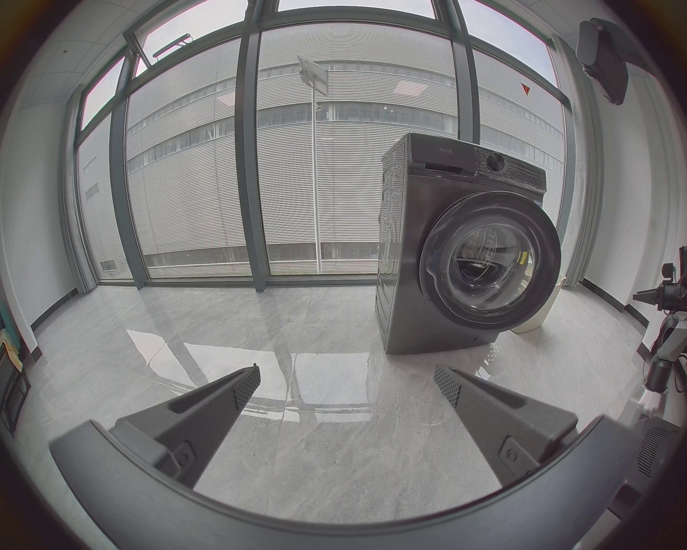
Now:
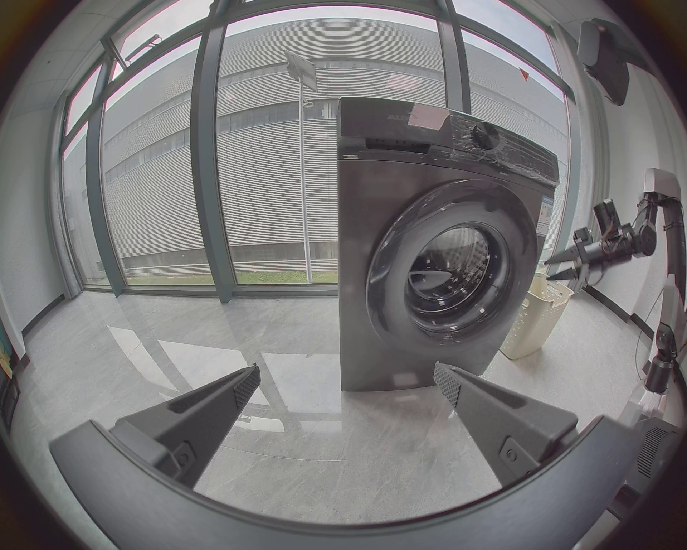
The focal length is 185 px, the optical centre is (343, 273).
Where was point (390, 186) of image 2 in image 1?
[438, 193]
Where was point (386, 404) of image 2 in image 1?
[422, 364]
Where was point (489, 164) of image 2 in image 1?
[497, 181]
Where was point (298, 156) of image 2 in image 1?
[335, 161]
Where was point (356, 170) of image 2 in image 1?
[419, 182]
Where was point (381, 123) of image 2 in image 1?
[435, 153]
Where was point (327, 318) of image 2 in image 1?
[360, 302]
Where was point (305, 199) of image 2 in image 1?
[339, 199]
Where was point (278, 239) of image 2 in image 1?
[313, 233]
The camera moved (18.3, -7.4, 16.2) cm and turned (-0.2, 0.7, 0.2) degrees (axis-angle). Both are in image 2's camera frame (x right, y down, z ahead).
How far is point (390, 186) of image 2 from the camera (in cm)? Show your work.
Match in image 1: (438, 193)
Lens distortion: too large to triangulate
Depth ≈ 31.8 cm
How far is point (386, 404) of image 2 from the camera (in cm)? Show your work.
Match in image 1: (422, 364)
Lens distortion: too large to triangulate
Depth ≈ 56.2 cm
